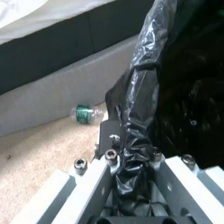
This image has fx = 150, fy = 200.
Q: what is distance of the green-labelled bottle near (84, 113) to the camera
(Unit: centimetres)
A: about 61.3 cm
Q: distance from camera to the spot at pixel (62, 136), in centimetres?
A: about 61.0 cm
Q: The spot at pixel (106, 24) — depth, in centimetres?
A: about 59.1 cm
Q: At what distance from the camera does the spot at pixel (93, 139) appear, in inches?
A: about 23.1 in
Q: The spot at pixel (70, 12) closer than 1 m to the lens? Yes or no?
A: yes
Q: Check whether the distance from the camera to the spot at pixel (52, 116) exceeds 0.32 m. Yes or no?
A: yes
